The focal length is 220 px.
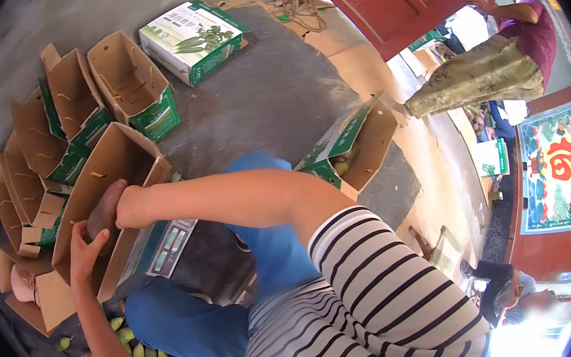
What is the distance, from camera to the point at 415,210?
1046 mm

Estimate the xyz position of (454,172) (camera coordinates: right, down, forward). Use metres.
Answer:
(1.315, -0.050, 1.299)

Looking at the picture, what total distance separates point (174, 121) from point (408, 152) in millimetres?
1172

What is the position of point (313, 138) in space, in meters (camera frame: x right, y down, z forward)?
(0.116, -0.165, 0.878)

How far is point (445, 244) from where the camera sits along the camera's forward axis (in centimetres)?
78.2

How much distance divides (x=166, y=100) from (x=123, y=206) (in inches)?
14.55

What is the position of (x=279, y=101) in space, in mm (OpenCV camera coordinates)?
(-22, -311, 837)

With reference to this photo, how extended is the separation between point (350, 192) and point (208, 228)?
472 mm

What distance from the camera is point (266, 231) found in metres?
0.337

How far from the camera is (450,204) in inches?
47.54

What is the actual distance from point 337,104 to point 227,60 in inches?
21.00

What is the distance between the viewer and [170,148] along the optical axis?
0.693 meters

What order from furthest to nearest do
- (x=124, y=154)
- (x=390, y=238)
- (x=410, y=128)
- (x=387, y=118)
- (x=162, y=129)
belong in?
(x=410, y=128) > (x=387, y=118) > (x=162, y=129) > (x=124, y=154) > (x=390, y=238)

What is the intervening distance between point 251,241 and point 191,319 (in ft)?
0.584

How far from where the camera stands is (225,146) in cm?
75.6

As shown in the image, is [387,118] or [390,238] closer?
[390,238]

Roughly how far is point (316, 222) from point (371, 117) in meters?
0.748

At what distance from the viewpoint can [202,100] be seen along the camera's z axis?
0.751 m

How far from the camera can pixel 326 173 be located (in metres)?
0.619

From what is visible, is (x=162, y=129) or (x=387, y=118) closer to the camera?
(x=162, y=129)

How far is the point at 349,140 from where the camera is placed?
0.535m

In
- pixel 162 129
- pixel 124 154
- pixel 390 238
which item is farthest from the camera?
pixel 162 129

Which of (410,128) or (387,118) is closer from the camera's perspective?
(387,118)
